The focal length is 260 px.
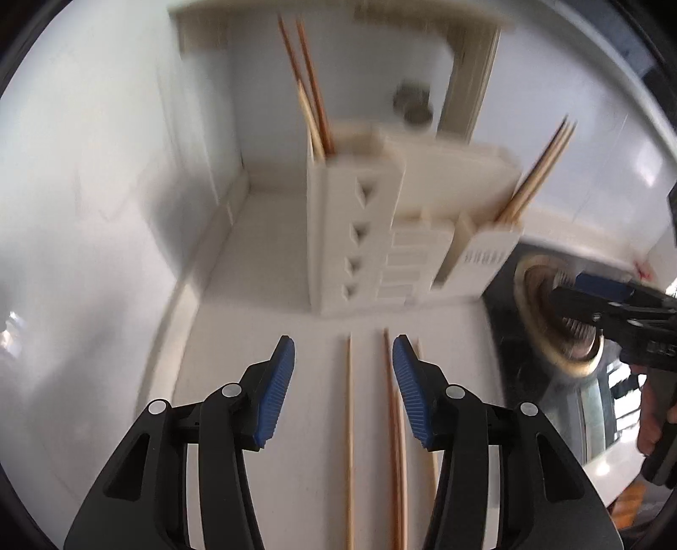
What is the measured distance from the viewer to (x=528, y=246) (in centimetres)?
35.7

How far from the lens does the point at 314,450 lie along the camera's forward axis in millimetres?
190

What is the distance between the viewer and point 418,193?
211mm

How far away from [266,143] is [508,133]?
383 millimetres

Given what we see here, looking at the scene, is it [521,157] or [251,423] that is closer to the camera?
[251,423]

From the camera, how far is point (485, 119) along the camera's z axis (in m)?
0.285

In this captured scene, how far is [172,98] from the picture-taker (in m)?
0.161

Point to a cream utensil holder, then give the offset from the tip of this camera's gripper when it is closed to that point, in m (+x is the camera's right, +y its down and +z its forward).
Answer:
(381, 228), offset (0.030, -0.072, 0.053)

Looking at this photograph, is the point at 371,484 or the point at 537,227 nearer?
the point at 371,484

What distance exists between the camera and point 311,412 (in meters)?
0.212

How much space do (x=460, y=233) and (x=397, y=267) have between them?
0.237 feet

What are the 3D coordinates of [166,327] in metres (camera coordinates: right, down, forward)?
(-0.171, 0.046, 0.212)

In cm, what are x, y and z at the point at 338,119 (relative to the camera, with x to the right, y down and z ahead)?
(-0.1, -23.0, 31.9)

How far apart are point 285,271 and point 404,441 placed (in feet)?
0.747

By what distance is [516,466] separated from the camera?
0.148ft

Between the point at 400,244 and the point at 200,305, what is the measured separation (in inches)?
8.98

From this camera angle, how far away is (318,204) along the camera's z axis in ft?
0.531

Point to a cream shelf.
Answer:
[465,68]

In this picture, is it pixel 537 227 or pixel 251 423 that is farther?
pixel 537 227
